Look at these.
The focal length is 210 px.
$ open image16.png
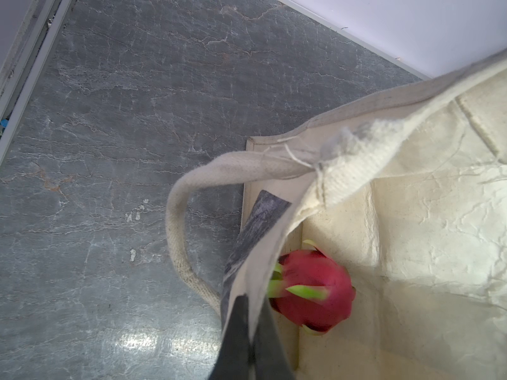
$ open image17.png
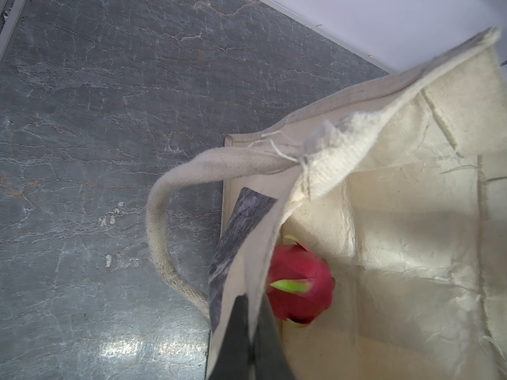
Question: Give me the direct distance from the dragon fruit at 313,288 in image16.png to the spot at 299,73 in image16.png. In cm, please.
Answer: 35.0 cm.

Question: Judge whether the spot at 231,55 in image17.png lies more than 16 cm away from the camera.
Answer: Yep.

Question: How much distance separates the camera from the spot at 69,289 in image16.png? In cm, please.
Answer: 25.3 cm.

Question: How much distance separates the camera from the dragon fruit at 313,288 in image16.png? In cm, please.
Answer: 23.6 cm.

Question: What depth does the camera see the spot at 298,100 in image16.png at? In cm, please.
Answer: 39.6 cm.

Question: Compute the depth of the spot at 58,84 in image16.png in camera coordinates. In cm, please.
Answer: 27.6 cm.

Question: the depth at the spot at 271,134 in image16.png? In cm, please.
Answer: 36.9 cm.

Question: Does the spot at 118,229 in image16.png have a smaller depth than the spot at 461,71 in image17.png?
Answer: Nope.

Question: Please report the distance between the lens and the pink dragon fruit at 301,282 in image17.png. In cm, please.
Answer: 24.2 cm.

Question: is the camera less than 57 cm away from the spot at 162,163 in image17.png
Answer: Yep.

